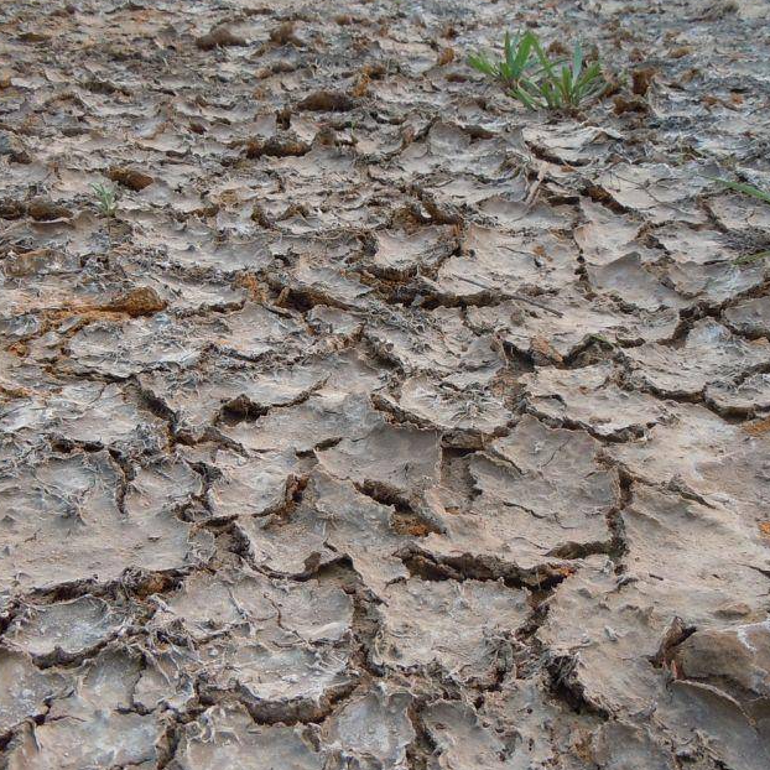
Compute the norm of the vector from the grass clump seen at (x=541, y=73) to the point at (x=277, y=581).
Roughly 26.6 inches.
The point at (x=495, y=541) is how far from the point at (x=472, y=301)?
Roughly 9.2 inches.
How far does the grass clump seen at (x=541, y=73) lie from the point of view of this shot?
Roughly 48.7 inches.
From the camera, how far is the point at (x=495, y=541)?
Roughly 30.1 inches.
what depth is the point at (x=277, y=581) at
Roughly 29.2 inches.
Find the depth of the point at (x=472, y=301).
Roughly 37.1 inches.
